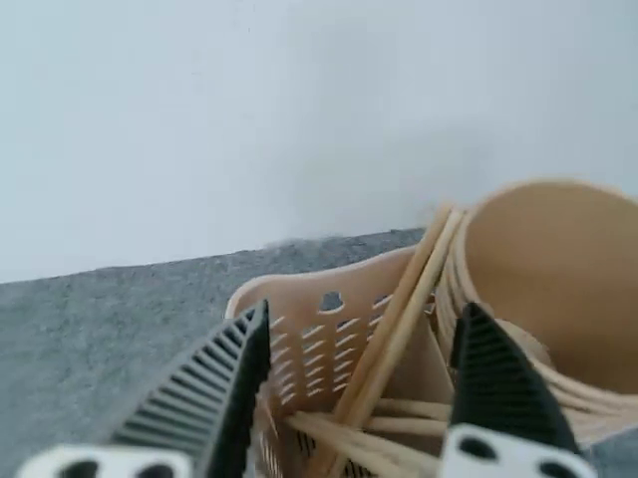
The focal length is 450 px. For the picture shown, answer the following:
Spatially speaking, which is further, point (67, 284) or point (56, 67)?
point (67, 284)

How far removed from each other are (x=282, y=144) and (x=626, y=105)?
238 mm

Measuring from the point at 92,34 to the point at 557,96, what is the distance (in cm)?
28.0

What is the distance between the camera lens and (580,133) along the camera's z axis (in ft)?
1.079

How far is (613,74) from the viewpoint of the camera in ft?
0.940

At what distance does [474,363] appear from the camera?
94mm

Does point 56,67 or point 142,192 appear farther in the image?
point 142,192

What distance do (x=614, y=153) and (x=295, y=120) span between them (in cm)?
25.1

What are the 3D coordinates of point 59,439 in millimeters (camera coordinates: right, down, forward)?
(-158, 120, 275)

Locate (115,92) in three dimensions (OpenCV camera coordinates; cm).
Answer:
(-11.6, -8.6, 25.8)

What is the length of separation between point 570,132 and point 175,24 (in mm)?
275

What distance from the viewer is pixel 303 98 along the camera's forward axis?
0.905ft

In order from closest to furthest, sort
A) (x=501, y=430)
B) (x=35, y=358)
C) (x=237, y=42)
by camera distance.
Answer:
(x=501, y=430) < (x=237, y=42) < (x=35, y=358)

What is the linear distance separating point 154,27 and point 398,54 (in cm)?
13.2

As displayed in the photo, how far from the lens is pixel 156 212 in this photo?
33.8 centimetres

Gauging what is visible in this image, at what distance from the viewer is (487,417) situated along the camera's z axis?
7.9 cm

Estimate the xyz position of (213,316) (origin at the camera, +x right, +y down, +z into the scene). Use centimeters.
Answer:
(-7.2, 5.1, 31.1)

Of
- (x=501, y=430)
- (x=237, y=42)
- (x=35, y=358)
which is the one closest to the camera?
(x=501, y=430)

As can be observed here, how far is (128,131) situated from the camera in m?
0.282

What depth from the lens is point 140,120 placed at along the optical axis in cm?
27.7

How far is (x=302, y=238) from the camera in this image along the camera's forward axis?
0.380m

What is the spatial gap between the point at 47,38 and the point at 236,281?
18.2 cm

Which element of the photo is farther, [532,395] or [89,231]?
[89,231]
